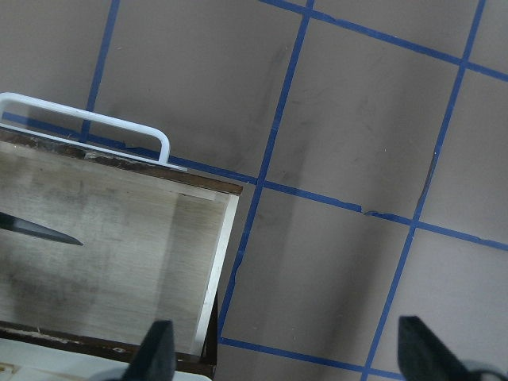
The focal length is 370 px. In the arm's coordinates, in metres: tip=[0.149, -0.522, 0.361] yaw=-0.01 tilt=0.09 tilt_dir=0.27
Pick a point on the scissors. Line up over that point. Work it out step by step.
Scissors: pixel (9, 222)
Going straight down, the gripper lands at: (242, 214)
Offset right in the picture ≈ -0.244 m
Offset up in the picture ≈ 0.016 m (measured in the arm's xy plane; from this camera angle, the point appears below the landing spot)
Picture right, in the arm's axes = (cos(yaw), sin(yaw)) = (cos(-0.01), sin(-0.01)) = (1.000, -0.010)
Picture up, in the arm's axes = (-sin(yaw), cos(yaw)) = (0.010, 1.000)
Move = offset right * picture right + offset up * picture up = -0.244 * (1.000, -0.010) + 0.016 * (0.010, 1.000) = (-0.244, 0.018) m
Target = tip + move = (0.149, -0.522) + (-0.244, 0.018) = (-0.095, -0.504) m
Distance to move = sqrt((-0.244)^2 + 0.018^2) = 0.245 m
Lined up before moving (within 0.02 m)? 0.245 >= 0.02, so no
